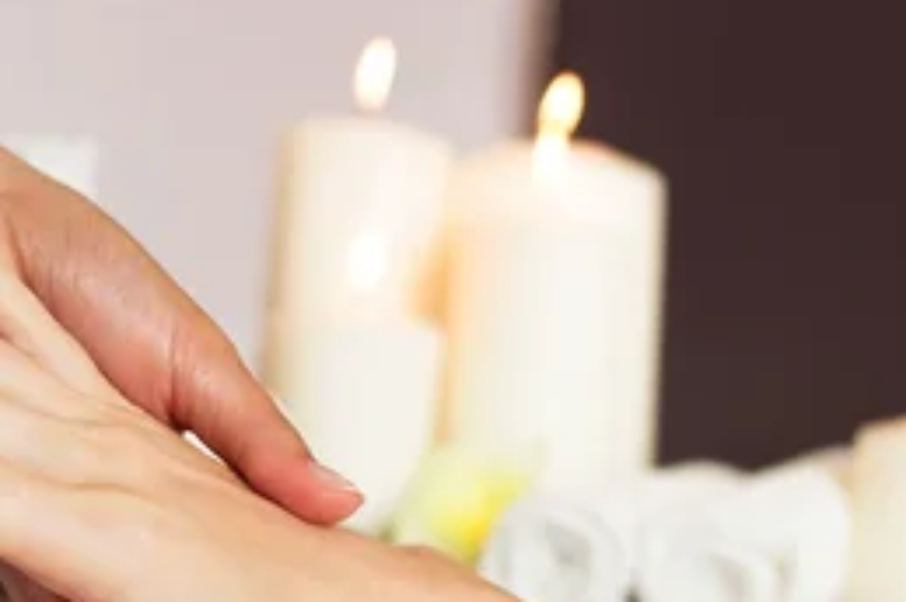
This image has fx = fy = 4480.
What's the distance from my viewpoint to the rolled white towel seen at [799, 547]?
4.6 feet
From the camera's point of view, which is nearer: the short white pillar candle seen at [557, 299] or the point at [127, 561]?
the point at [127, 561]
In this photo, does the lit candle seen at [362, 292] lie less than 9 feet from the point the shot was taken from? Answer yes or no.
yes
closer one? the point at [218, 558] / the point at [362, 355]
the point at [218, 558]
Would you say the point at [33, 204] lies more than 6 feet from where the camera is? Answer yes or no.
no
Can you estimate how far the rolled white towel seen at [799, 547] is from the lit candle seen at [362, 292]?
0.6 feet
